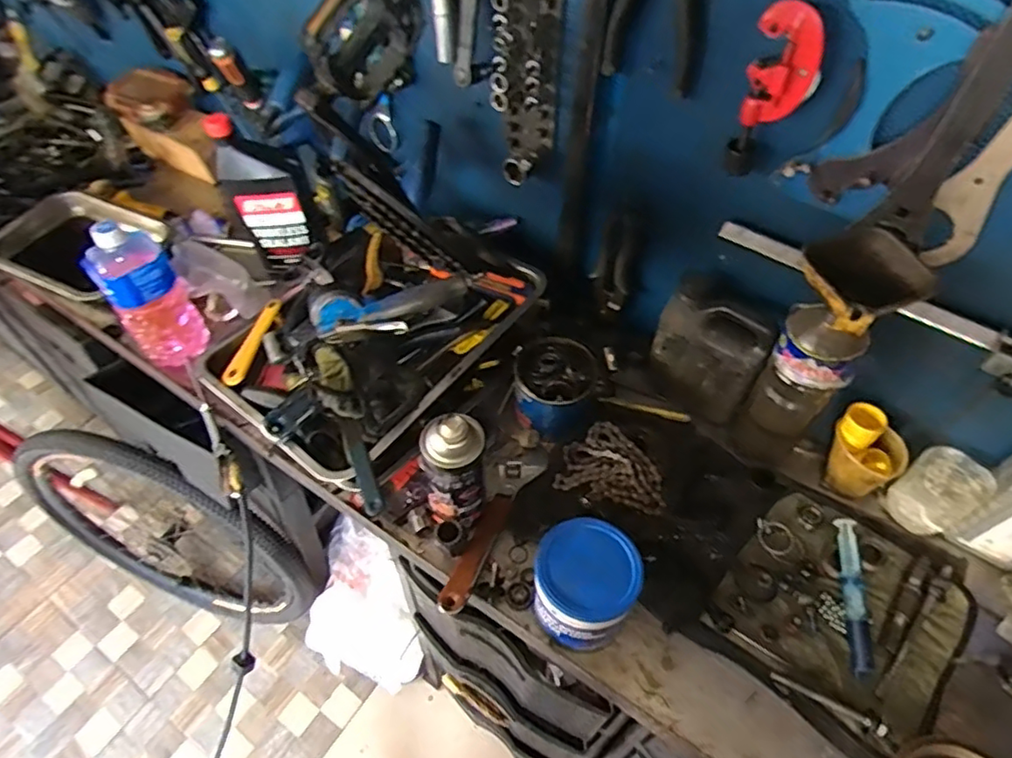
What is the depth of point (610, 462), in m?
0.73
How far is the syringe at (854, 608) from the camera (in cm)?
65.3
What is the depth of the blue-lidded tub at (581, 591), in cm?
62.7
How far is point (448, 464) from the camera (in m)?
0.62
